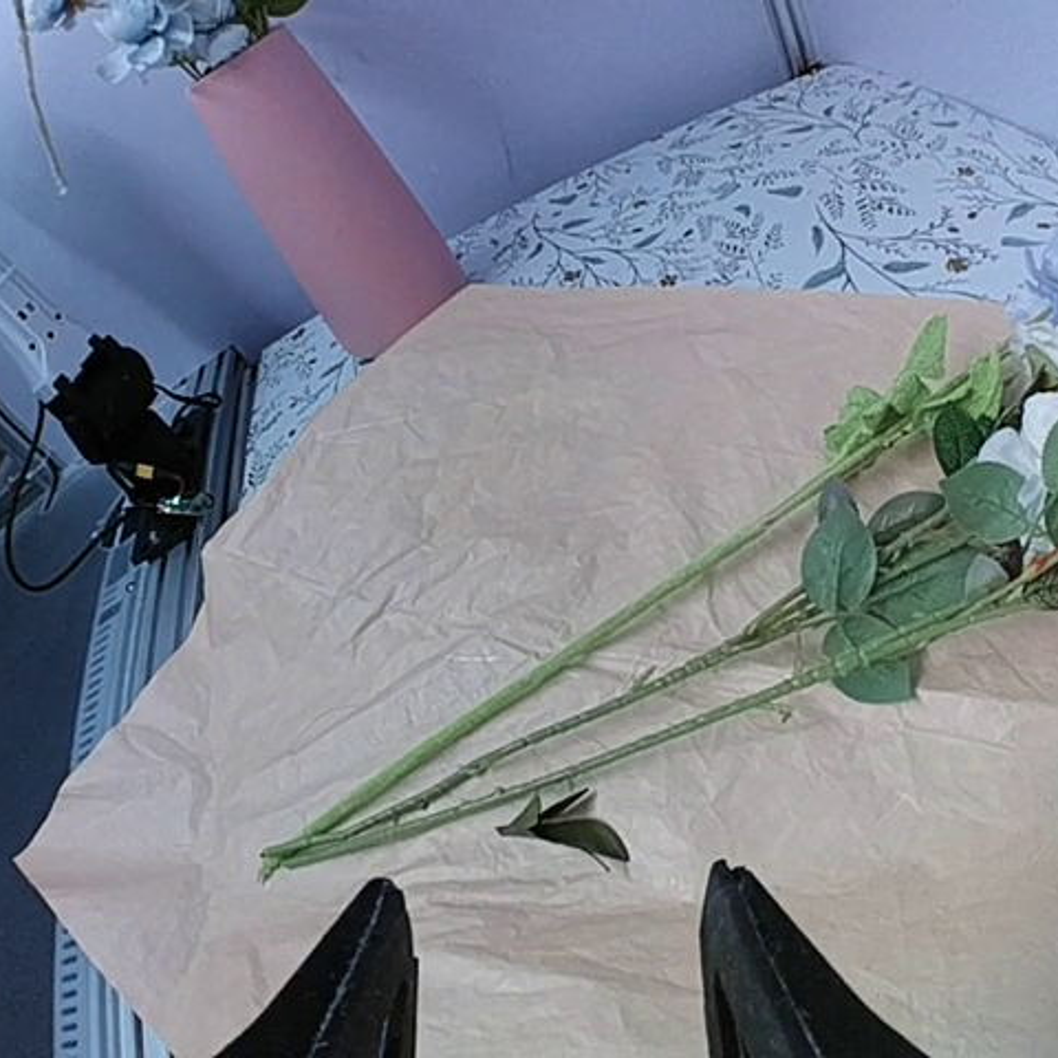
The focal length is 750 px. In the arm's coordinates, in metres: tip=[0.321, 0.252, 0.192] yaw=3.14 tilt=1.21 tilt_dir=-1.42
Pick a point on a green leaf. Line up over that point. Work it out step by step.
Green leaf: pixel (840, 552)
Where the gripper would land: (756, 999)
Error right in the image ≈ 0.064 m
Error up in the image ≈ 0.157 m
Image right, in the arm's axes = (cos(yaw), sin(yaw)) = (cos(3.14), sin(3.14)) = (-1.000, 0.002)
Image up, in the arm's axes = (-sin(yaw), cos(yaw)) = (-0.002, -1.000)
Move = error right × image right + error up × image up = 0.064 × (-1.000, 0.002) + 0.157 × (-0.002, -1.000) = (-0.064, -0.157) m
Goal = tip + move = (0.321, 0.252) + (-0.064, -0.157) = (0.257, 0.095) m
Length of the move = √((-0.064)² + (-0.157)²) = 0.170 m
Lined up already (within 0.02 m)? 0.170 ≥ 0.02, so no
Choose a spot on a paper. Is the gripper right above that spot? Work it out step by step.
Paper: pixel (988, 847)
Where the gripper would land: (756, 999)
Error right in the image ≈ 0.089 m
Error up in the image ≈ 0.034 m
Image right, in the arm's axes = (cos(yaw), sin(yaw)) = (cos(3.14), sin(3.14)) = (-1.000, 0.002)
Image up, in the arm's axes = (-sin(yaw), cos(yaw)) = (-0.002, -1.000)
Move = error right × image right + error up × image up = 0.089 × (-1.000, 0.002) + 0.034 × (-0.002, -1.000) = (-0.089, -0.034) m
Goal = tip + move = (0.321, 0.252) + (-0.089, -0.034) = (0.232, 0.218) m
Length of the move = √((-0.089)² + (-0.034)²) = 0.095 m
Lined up (within 0.02 m)? 0.095 ≥ 0.02, so no
